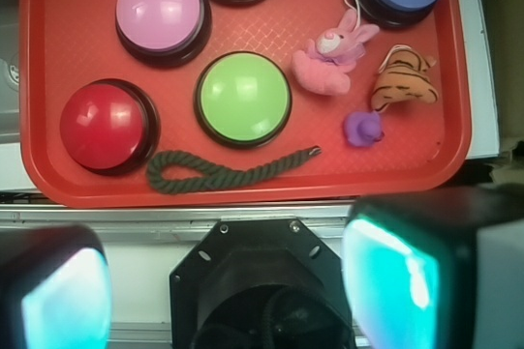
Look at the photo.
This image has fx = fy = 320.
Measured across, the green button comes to 8 cm.
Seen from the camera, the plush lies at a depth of 27 cm.
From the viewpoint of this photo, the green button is 26 cm away.
